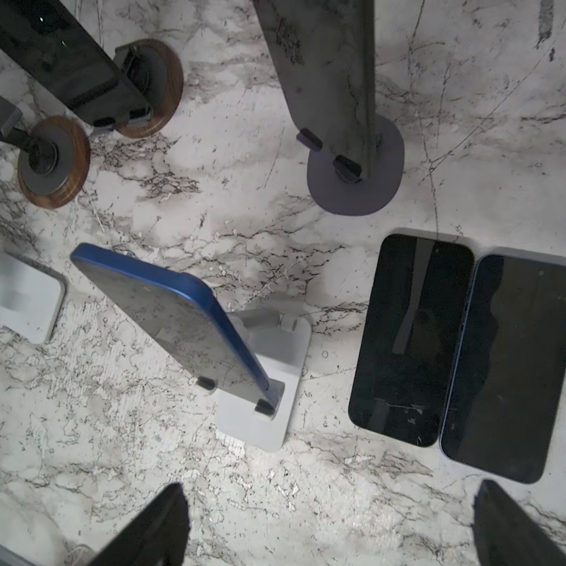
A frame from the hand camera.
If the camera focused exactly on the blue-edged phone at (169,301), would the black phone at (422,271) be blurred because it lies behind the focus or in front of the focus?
behind the focus
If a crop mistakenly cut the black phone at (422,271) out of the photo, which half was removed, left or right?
right
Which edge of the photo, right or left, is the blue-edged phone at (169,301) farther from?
right
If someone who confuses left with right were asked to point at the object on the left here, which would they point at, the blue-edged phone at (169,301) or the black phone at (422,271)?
the black phone
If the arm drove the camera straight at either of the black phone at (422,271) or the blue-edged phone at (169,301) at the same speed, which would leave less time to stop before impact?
the blue-edged phone
